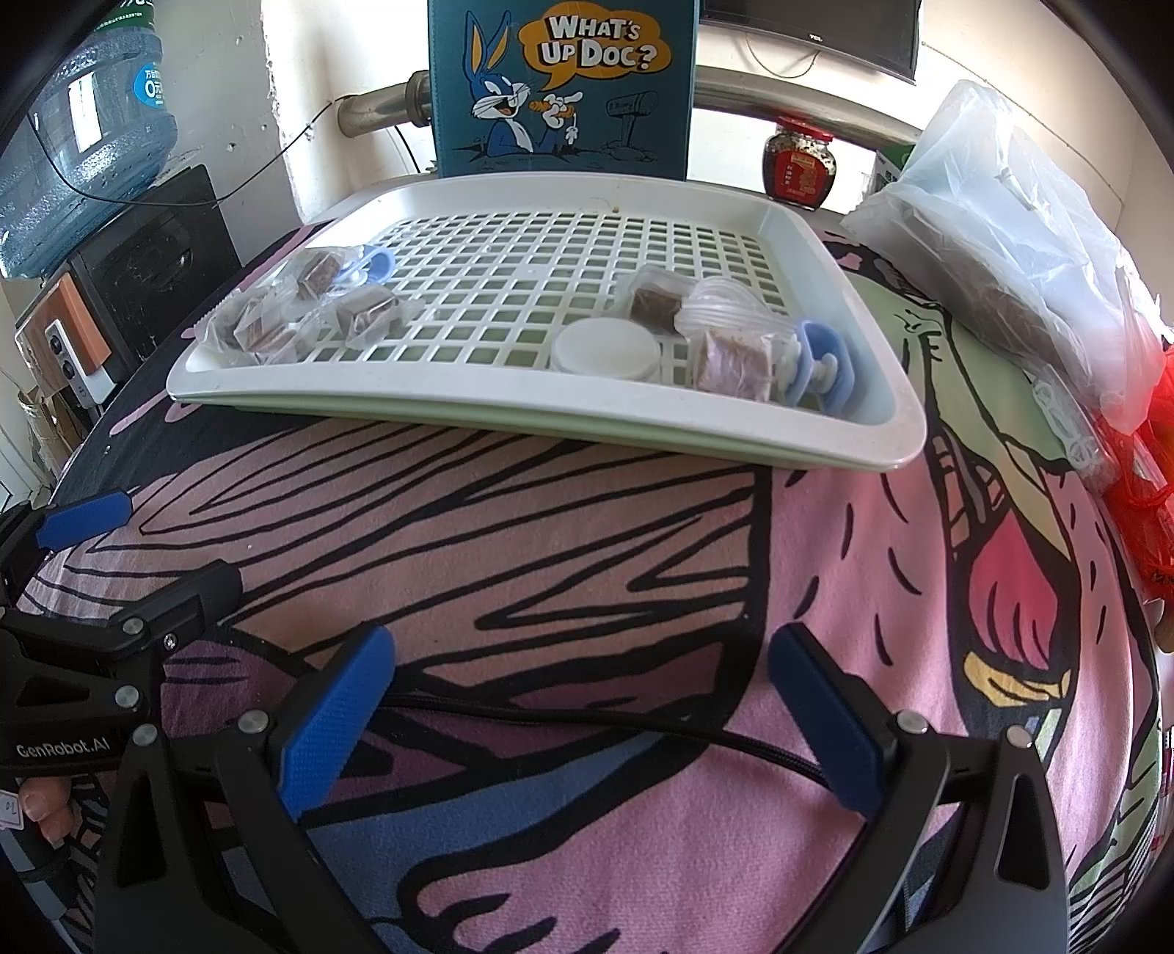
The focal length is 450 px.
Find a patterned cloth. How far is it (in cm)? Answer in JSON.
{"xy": [527, 571], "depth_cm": 12.7}
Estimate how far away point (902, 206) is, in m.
0.242
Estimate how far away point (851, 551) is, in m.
0.128
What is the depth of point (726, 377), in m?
0.132
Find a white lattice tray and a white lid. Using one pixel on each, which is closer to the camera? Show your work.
White lattice tray: pixel (515, 256), depth ≈ 22.8 cm
White lid: pixel (617, 349), depth ≈ 14.9 cm
Comparison: 14.9 < 22.8
Closer to the camera: white lid
